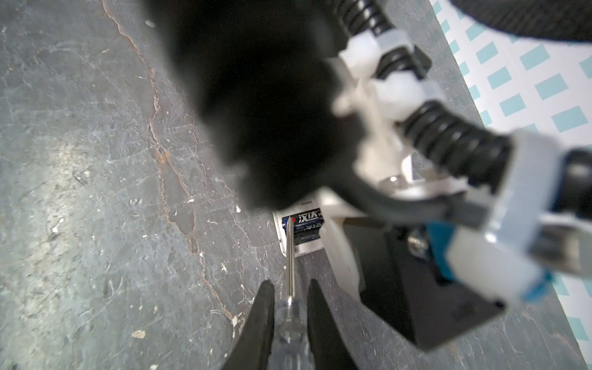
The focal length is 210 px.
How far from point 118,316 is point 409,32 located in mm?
546

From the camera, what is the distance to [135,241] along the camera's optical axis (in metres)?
0.133

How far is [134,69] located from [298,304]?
200 mm

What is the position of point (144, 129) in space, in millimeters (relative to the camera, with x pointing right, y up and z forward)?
(-110, 33, 156)

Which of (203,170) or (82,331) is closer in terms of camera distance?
(82,331)

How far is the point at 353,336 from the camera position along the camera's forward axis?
0.565ft

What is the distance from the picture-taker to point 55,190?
0.410ft

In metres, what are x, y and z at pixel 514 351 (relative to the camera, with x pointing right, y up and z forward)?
(0.263, -0.193, 0.244)

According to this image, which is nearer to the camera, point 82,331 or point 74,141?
point 82,331

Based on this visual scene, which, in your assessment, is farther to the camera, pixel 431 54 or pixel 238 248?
pixel 431 54

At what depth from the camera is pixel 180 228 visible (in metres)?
0.145

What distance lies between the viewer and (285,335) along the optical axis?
2.66 inches

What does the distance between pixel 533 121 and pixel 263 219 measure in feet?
1.721

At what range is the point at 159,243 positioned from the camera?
0.452ft

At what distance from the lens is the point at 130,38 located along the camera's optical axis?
17.3cm

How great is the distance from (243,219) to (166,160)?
70mm

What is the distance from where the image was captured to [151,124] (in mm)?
159

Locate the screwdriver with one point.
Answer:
[290, 256]
